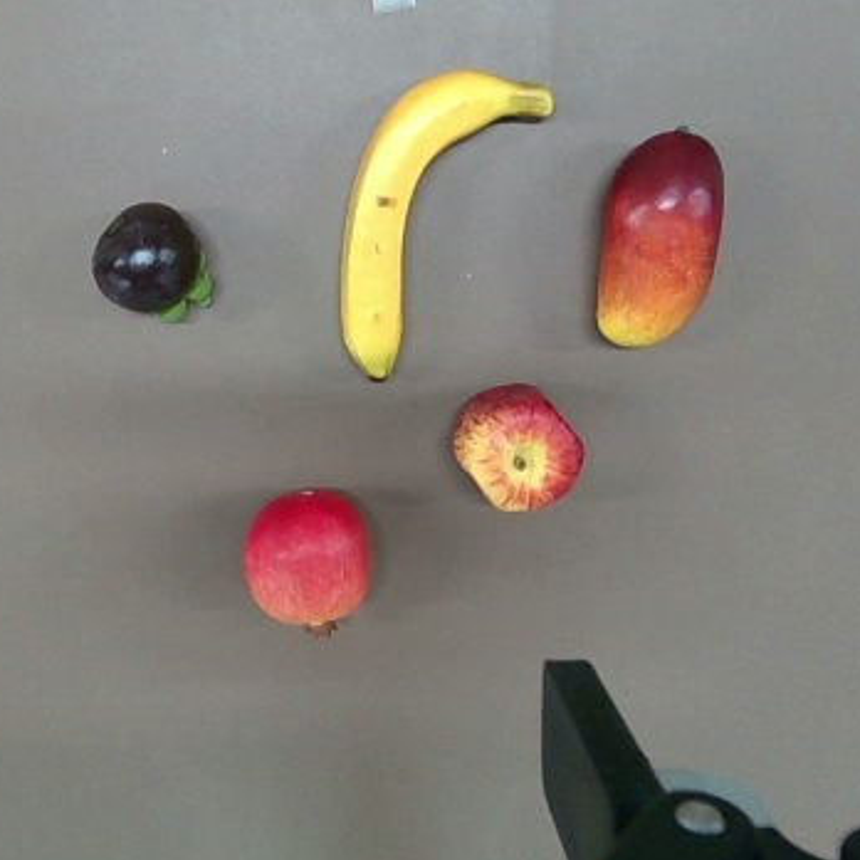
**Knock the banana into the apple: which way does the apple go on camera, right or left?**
Right

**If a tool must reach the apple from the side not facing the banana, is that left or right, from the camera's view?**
Right

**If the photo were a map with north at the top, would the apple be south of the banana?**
Yes

